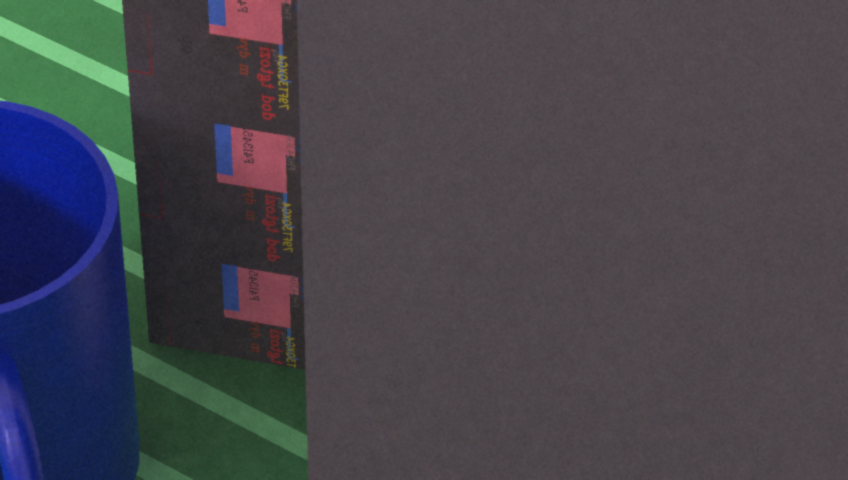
Q1. i need the depth for the point at <587, 130>
(a) 1389 mm
(b) 825 mm
(c) 490 mm
A1. c

Q2. How far off is the point at <793, 414> from whoever took this picture?
(a) 499 mm
(b) 2970 mm
(c) 905 mm
(d) 1639 mm
A2. a

Q3. Estimate depth: the point at <159, 298>.
(a) 2082 mm
(b) 832 mm
(c) 3294 mm
(d) 1316 mm
A3. b

Q4. Give me the range from the camera to the point at <170, 102>.
(a) 776 mm
(b) 374 mm
(c) 1610 mm
A4. a

Q5. How far off is the point at <642, 246> from whoever took this picture?
(a) 811 mm
(b) 498 mm
A5. b

Q6. Tell me the distance between the point at <793, 414> and the point at <642, 246>.
(a) 22 mm
(b) 40 mm
A6. b

Q7. Of the two, the point at <138, 446> and the point at <802, 121>, which one is farther back?
(a) the point at <138, 446>
(b) the point at <802, 121>
A7. a

